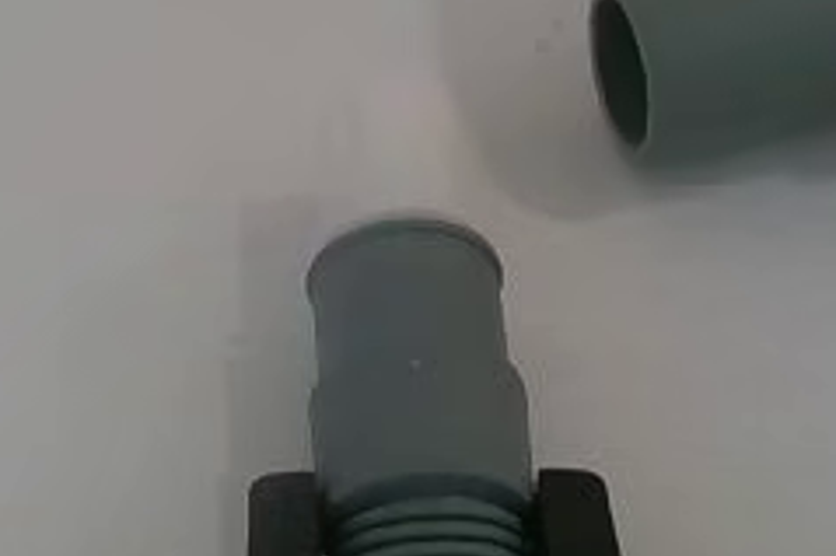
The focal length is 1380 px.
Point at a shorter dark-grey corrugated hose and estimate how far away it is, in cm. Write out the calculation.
Location: (418, 400)
Endpoints: (327, 522), (529, 504)
Size in pixels = sqrt((529 - 327)^2 + (522 - 504)^2) = 203 px
Real size: about 2.2 cm
Distance from the camera = focal length * real size / size in pixels = 1380 * 2.2 / 203 = 15.0 cm
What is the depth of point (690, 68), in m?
0.176
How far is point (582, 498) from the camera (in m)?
0.147
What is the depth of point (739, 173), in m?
0.195
